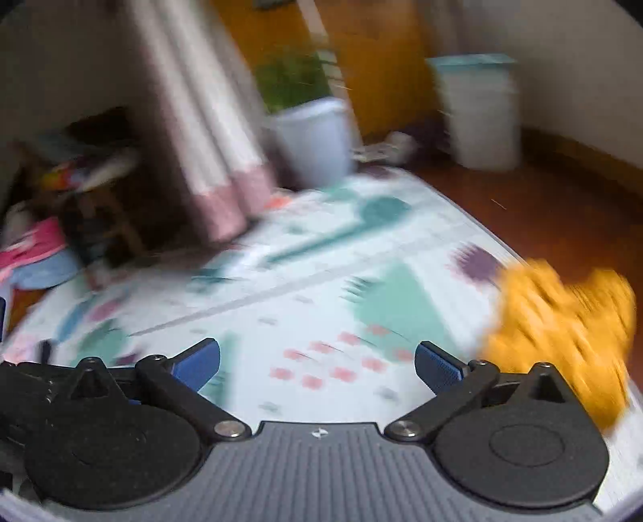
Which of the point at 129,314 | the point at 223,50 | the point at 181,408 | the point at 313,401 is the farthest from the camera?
the point at 223,50

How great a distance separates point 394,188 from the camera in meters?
1.012

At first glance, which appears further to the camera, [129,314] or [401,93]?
[401,93]

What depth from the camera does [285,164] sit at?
1.218 metres

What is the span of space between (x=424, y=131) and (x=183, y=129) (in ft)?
3.593

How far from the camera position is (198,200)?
2.446 ft

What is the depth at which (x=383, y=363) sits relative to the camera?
429 mm

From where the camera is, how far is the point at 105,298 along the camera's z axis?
1.013 meters

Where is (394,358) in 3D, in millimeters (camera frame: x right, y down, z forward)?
(114, 134, 429)

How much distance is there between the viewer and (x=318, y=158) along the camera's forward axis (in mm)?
1164

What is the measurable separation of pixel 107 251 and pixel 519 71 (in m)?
2.037

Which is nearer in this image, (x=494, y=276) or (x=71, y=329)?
(x=494, y=276)

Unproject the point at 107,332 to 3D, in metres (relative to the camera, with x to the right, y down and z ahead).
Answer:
(-0.681, 0.200, 0.770)

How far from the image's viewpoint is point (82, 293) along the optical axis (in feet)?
3.529

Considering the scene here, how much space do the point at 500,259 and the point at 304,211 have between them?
2.343 feet

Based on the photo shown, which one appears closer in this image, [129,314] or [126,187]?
[129,314]

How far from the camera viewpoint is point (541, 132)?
866mm

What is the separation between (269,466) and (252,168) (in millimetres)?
1003

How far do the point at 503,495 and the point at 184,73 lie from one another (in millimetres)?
998

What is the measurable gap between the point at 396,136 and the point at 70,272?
1.679m

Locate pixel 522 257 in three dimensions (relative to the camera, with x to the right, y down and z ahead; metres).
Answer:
(0.415, -0.027, 0.509)

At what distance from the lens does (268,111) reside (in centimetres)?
117.0

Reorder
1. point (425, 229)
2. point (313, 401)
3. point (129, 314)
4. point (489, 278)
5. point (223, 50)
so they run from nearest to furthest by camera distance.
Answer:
point (313, 401) < point (489, 278) < point (425, 229) < point (129, 314) < point (223, 50)
